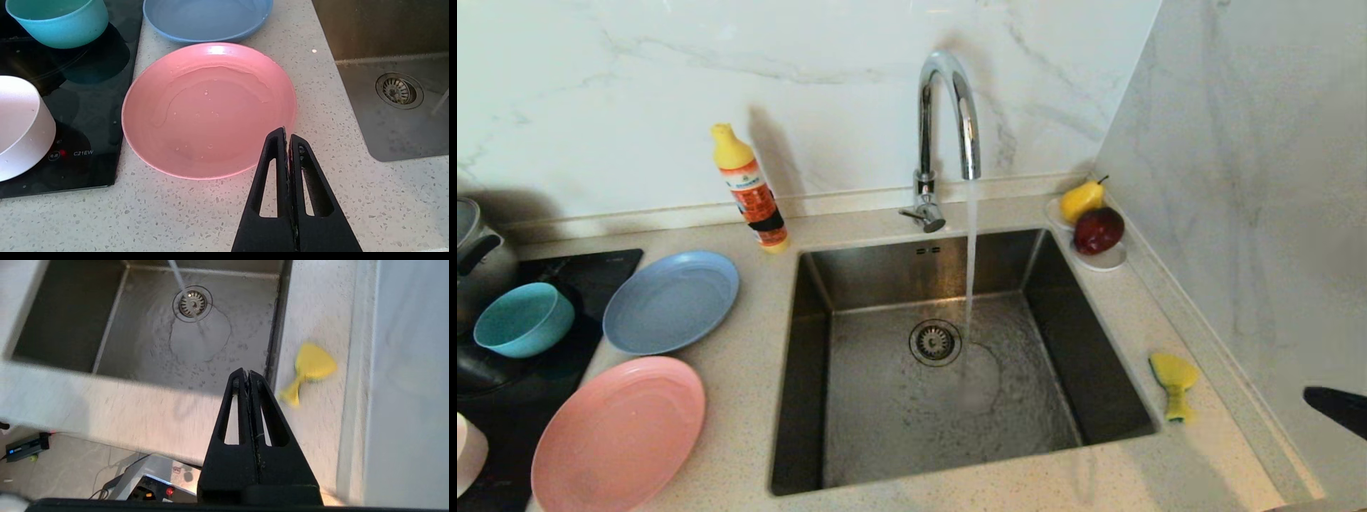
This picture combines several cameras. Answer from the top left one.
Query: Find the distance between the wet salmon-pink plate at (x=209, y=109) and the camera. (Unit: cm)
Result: approximately 33.2 cm
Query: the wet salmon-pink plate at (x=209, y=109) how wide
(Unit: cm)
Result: approximately 19.4 cm
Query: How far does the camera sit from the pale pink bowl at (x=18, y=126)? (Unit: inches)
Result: approximately 12.2 in
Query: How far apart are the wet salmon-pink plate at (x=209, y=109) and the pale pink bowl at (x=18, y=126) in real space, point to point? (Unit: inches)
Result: approximately 8.9 in
